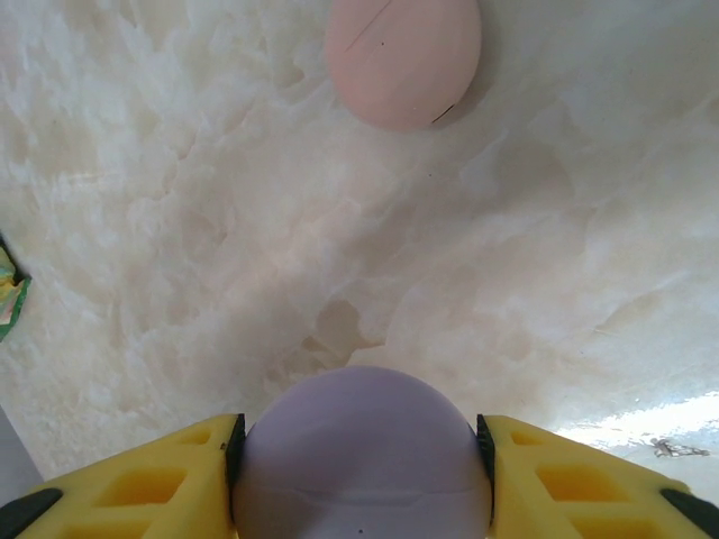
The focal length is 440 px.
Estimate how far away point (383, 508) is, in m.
0.074
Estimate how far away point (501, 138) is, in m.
0.138
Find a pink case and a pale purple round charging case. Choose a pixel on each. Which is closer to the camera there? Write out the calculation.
Pink case: pixel (401, 56), depth ≈ 12.7 cm
Pale purple round charging case: pixel (362, 466), depth ≈ 7.5 cm
Depths: 7.5 < 12.7
Answer: pale purple round charging case
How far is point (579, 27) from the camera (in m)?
0.119
